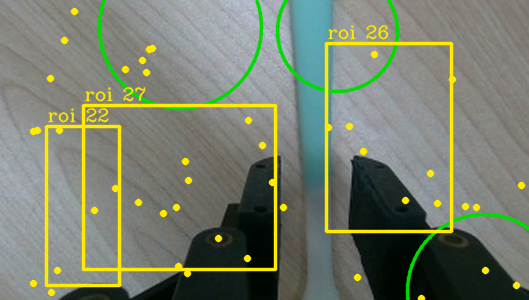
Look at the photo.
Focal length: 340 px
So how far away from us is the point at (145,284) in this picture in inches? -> 4.9
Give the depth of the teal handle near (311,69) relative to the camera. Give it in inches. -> 4.6
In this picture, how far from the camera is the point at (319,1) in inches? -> 4.6
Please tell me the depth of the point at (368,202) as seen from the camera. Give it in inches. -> 3.2
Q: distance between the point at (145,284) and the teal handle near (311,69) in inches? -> 3.8
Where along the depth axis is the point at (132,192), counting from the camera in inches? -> 4.9
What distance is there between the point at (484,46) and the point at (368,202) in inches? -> 3.3
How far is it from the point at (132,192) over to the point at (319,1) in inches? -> 3.7
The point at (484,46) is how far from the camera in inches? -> 4.7
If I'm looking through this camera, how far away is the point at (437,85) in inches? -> 4.7
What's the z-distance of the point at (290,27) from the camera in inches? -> 4.8
